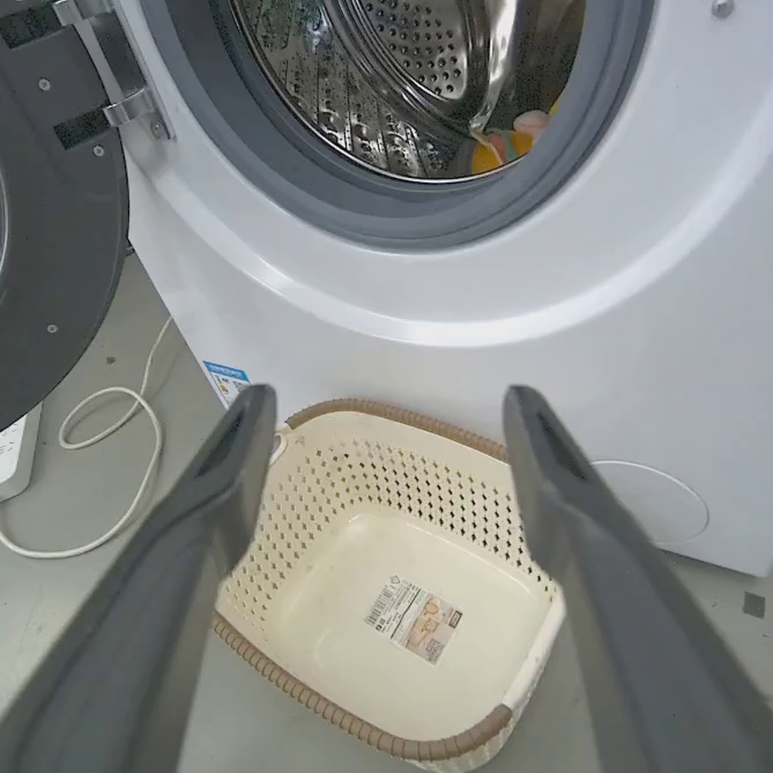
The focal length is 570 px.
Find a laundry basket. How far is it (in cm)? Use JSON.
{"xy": [392, 607], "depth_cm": 54.9}
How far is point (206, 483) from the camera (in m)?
0.085
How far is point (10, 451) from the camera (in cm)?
83.4
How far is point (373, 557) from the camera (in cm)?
59.5
